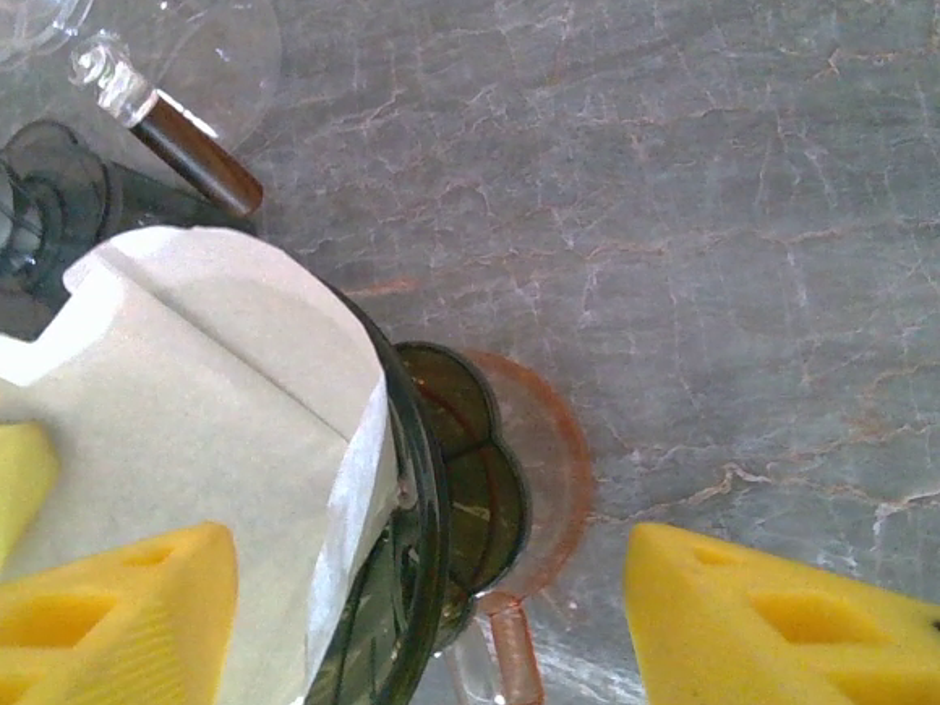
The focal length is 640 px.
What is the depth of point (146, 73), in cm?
38.6
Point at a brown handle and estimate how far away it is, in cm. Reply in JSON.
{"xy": [167, 133], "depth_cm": 26.4}
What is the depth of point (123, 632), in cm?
6.2
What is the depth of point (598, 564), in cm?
24.7
